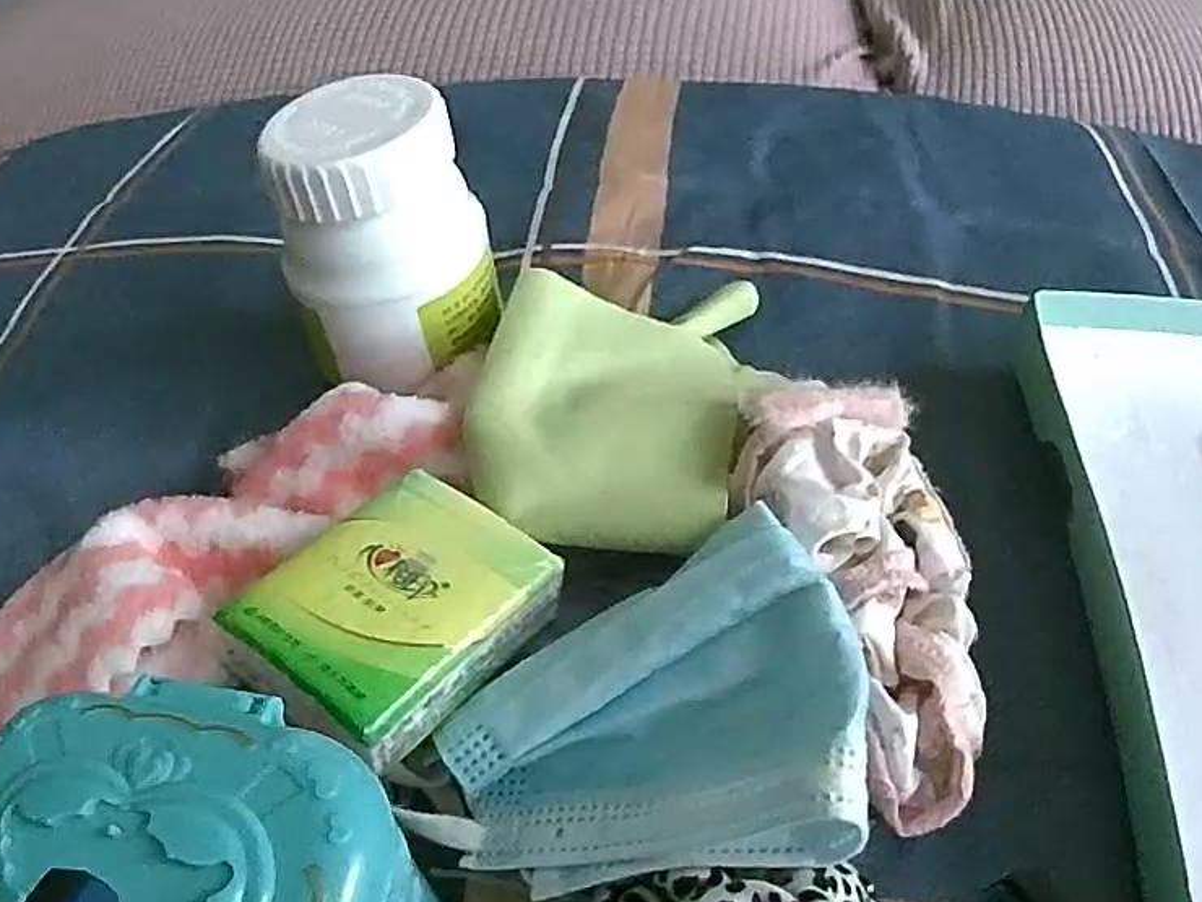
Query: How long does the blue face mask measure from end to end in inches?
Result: 3.1 inches
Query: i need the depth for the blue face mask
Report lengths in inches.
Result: 7.3 inches
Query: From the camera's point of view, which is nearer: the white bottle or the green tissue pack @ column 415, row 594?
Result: The green tissue pack
